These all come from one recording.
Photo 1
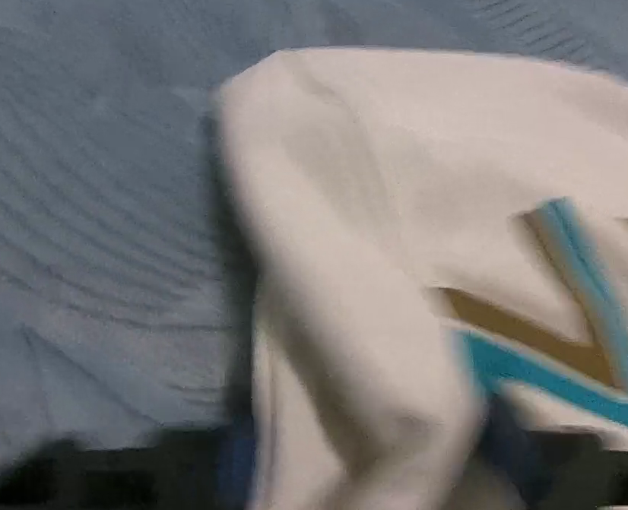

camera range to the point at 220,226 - 149 mm
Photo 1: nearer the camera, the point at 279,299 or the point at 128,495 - the point at 128,495
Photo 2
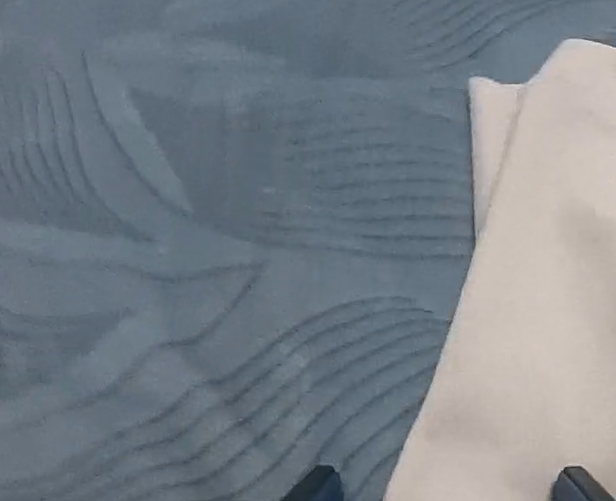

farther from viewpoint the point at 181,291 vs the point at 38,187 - the point at 38,187
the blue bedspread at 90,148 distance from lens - 193 mm
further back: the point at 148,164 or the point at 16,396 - the point at 148,164
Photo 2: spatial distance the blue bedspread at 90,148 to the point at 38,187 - 20 mm
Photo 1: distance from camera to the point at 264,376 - 116 mm
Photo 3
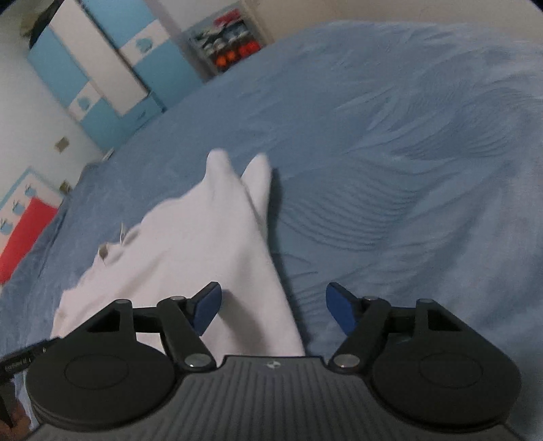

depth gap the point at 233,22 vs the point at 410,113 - 1467 mm
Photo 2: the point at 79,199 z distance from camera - 181 mm
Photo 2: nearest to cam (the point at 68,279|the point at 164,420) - the point at 164,420
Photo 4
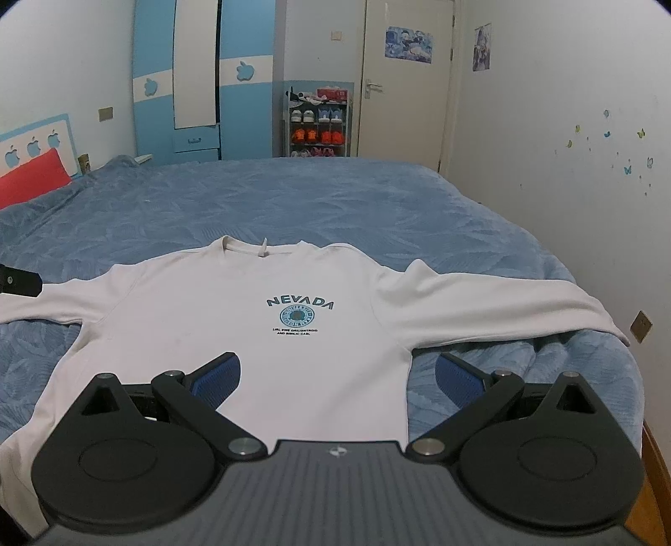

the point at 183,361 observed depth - 318 mm
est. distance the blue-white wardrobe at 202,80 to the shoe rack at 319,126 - 1057 mm
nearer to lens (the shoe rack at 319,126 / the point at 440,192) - the point at 440,192
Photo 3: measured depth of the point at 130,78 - 1526 mm
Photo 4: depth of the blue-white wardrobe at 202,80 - 1722 mm
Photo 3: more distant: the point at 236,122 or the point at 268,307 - the point at 236,122
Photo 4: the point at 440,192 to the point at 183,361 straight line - 805 mm
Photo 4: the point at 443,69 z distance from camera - 2250 mm
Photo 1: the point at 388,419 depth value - 108 mm
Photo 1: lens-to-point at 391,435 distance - 108 mm
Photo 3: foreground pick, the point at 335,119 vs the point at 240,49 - the point at 335,119
